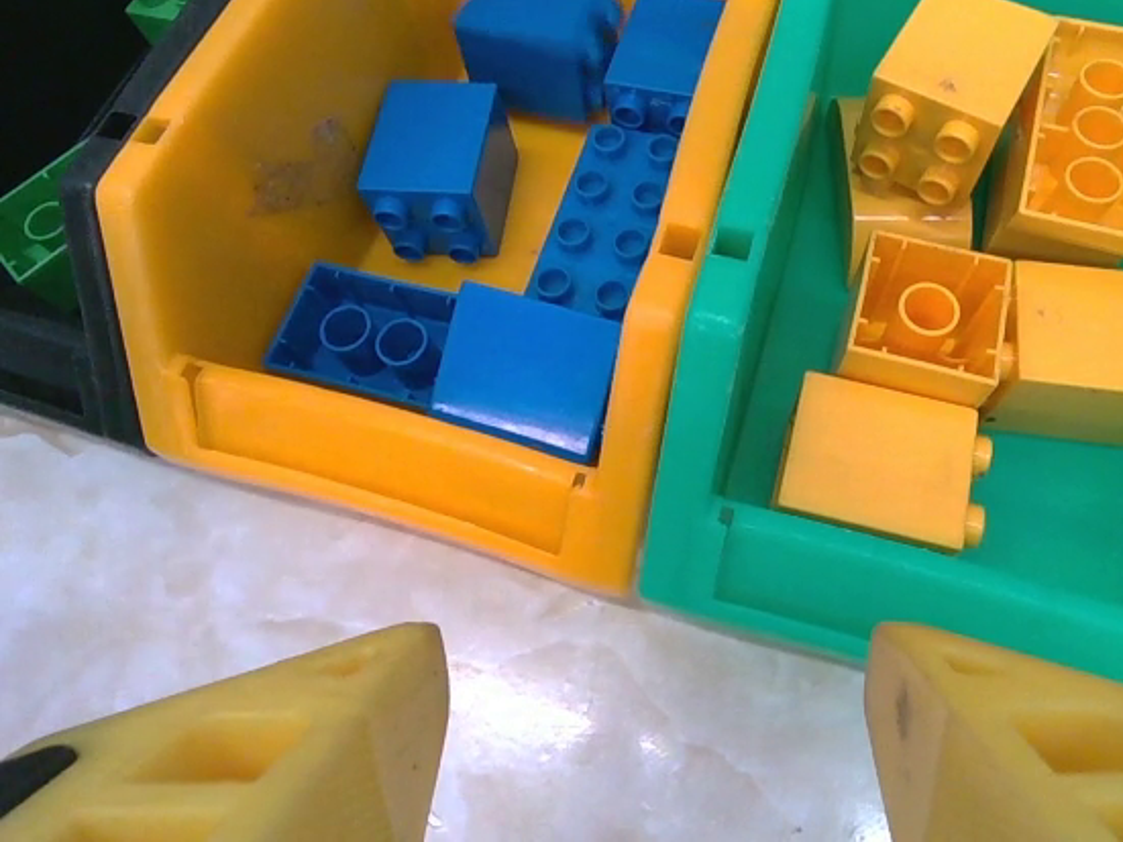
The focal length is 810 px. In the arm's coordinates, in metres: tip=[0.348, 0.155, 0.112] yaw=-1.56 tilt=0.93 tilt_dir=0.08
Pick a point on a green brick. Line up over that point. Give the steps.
Green brick: pixel (155, 5)
Spot straight below the gripper: (696, 718)
Offset right in the picture ≈ -0.175 m
Offset up in the picture ≈ 0.218 m
Picture right, in the arm's axes = (cos(yaw), sin(yaw)) = (cos(-1.56), sin(-1.56)) = (0.011, -1.000)
Picture up, in the arm's axes = (-sin(yaw), cos(yaw)) = (1.000, 0.011)
Move = offset right × picture right + offset up × picture up = -0.175 × (0.011, -1.000) + 0.218 × (1.000, 0.011) = (0.216, 0.177) m
New position = tip + move = (0.348, 0.155) + (0.216, 0.177) = (0.564, 0.332) m
Length of the move = √(0.216² + 0.177²) = 0.279 m
Lined up to begin with (within 0.02 m)? 0.279 ≥ 0.02, so no
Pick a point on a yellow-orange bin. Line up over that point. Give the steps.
Yellow-orange bin: pixel (229, 194)
Spot straight below the gripper: (696, 718)
Offset right in the picture ≈ -0.101 m
Offset up in the picture ≈ 0.105 m
Picture right, in the arm's axes = (cos(yaw), sin(yaw)) = (cos(-1.56), sin(-1.56)) = (0.011, -1.000)
Picture up, in the arm's axes = (-sin(yaw), cos(yaw)) = (1.000, 0.011)
Move = offset right × picture right + offset up × picture up = -0.101 × (0.011, -1.000) + 0.105 × (1.000, 0.011) = (0.104, 0.102) m
New position = tip + move = (0.348, 0.155) + (0.104, 0.102) = (0.452, 0.257) m
Length of the move = √(0.104² + 0.102²) = 0.146 m
Lined up to begin with (within 0.02 m)? 0.146 ≥ 0.02, so no
